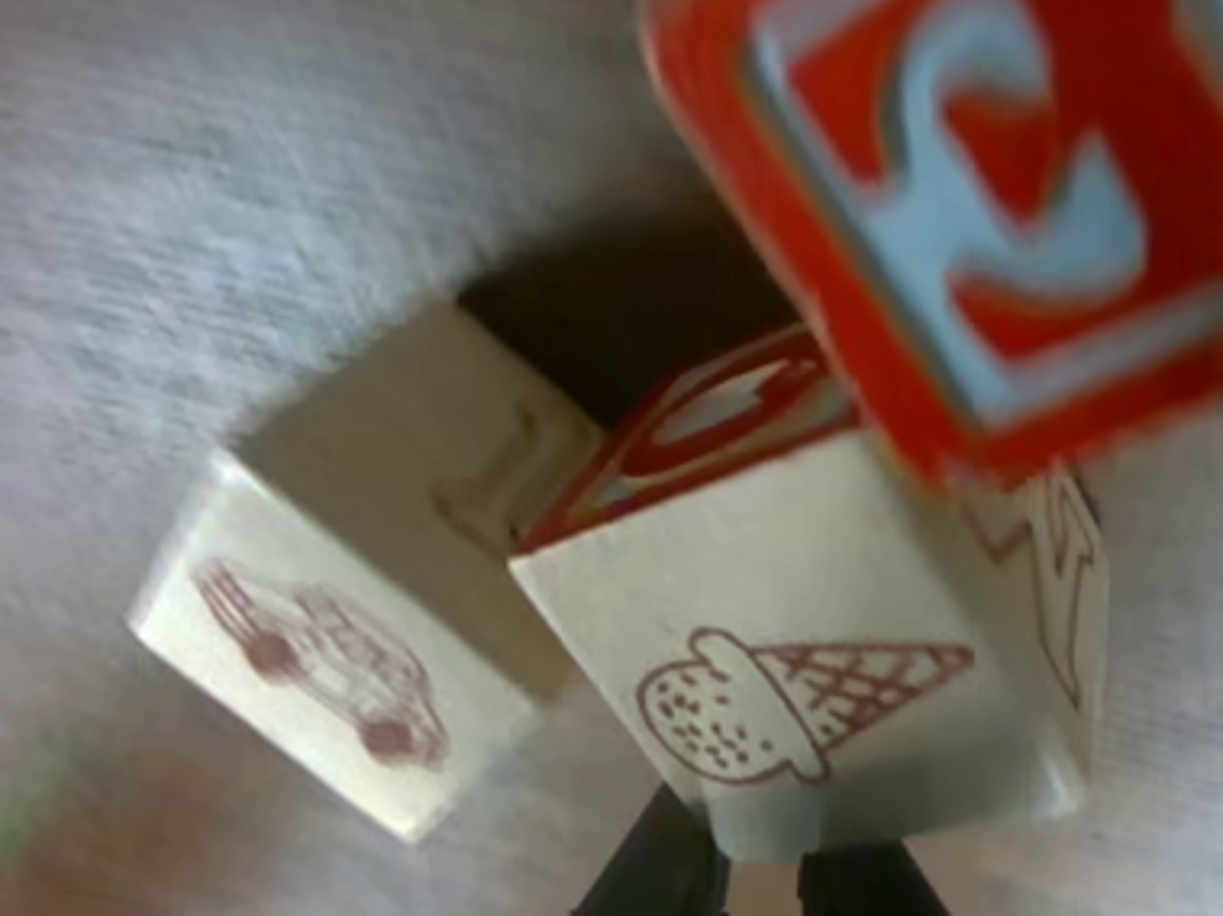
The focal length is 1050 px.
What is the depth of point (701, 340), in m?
0.093
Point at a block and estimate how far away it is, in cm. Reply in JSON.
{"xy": [333, 604], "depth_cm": 7.8}
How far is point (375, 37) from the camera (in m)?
0.087
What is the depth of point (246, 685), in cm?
8.5
